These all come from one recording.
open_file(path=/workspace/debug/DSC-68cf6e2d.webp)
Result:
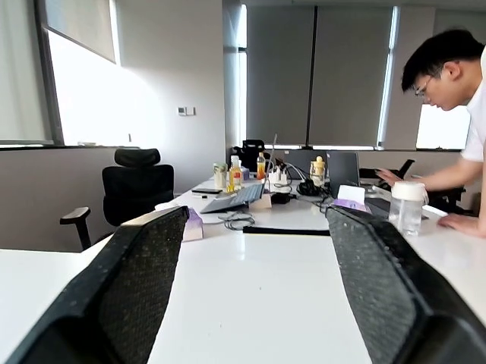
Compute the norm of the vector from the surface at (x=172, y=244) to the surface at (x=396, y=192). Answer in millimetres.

742

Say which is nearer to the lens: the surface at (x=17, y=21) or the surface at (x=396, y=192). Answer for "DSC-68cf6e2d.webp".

surface at (x=396, y=192)

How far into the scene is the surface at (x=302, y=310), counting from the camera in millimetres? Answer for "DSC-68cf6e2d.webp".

355

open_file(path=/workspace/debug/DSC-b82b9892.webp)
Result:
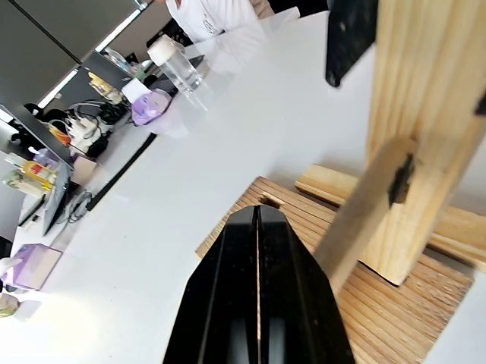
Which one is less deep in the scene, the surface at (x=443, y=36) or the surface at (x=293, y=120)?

surface at (x=443, y=36)

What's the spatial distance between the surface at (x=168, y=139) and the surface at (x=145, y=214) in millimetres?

247

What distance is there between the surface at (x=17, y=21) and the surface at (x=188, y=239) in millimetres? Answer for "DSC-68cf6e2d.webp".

1705

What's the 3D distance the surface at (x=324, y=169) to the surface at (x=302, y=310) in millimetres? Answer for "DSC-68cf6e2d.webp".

1141

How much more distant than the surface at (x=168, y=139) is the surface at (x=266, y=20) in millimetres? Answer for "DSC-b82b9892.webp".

110

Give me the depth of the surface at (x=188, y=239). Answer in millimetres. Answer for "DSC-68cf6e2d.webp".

594

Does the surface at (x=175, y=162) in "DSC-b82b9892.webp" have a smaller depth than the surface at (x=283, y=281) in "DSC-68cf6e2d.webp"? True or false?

false

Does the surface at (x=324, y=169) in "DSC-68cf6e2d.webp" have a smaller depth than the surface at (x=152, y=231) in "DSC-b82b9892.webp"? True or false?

false

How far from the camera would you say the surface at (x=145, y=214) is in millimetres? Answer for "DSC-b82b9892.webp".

463

